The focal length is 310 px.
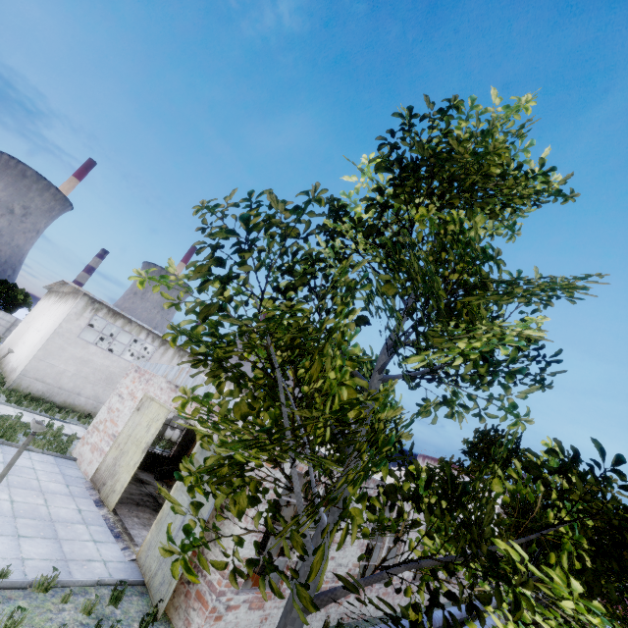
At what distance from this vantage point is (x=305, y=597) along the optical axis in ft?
9.45

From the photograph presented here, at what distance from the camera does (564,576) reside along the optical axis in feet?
10.8

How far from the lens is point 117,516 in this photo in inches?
448

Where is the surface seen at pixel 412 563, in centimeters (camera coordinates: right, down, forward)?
(109, 275, 346)

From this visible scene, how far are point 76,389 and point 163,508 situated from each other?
1891 cm

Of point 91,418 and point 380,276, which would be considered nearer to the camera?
point 380,276

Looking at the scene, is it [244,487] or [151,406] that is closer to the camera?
[244,487]

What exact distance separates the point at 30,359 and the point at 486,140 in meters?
28.4

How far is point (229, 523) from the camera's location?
27.5ft

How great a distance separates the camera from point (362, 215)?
18.8ft

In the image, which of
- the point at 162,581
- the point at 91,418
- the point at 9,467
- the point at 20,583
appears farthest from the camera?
the point at 91,418

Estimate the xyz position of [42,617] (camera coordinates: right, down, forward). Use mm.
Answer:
(-5438, 6086, 6293)

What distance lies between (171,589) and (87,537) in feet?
12.7

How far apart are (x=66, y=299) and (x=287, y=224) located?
31.4m

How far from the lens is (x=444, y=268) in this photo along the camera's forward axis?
14.9ft

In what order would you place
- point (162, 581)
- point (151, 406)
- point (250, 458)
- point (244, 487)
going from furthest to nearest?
point (151, 406) > point (162, 581) > point (244, 487) > point (250, 458)

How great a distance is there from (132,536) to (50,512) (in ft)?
8.57

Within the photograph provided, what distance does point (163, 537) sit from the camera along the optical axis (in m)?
9.09

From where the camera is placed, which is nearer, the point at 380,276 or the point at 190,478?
the point at 190,478

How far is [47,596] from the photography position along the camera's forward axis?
6.84 m

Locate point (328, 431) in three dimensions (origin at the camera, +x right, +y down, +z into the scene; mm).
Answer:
(117, 963, 2580)

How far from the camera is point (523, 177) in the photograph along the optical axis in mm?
4641

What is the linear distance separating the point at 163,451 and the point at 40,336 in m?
12.8
